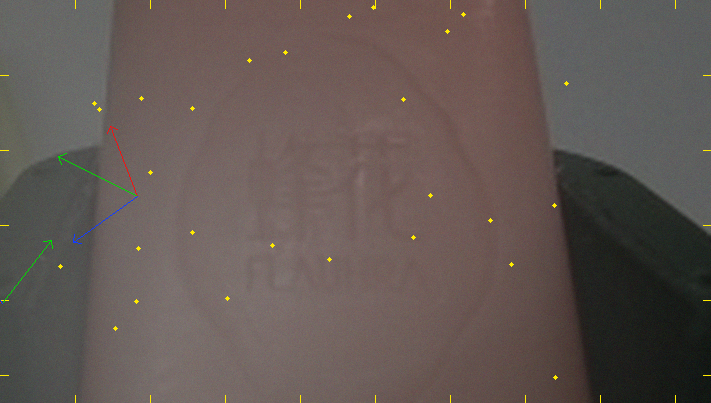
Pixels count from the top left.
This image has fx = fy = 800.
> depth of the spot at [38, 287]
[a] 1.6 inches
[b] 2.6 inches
b
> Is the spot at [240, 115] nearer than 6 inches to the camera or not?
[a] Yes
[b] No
a
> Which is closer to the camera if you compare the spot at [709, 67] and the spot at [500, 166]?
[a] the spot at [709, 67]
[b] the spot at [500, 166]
b
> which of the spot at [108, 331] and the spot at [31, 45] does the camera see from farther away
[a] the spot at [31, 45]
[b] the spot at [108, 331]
a
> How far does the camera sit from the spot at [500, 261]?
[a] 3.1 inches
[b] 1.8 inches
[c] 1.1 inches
a
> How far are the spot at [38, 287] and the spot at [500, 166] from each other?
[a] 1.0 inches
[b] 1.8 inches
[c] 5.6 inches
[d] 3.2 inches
b
